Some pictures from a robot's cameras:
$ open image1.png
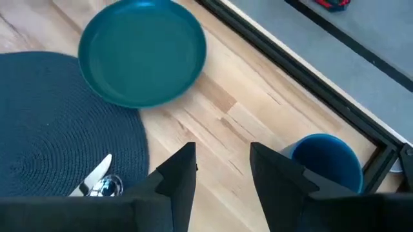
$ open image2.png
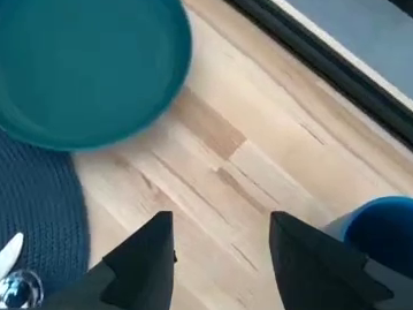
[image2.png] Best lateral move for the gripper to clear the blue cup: left.
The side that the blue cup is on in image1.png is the right.
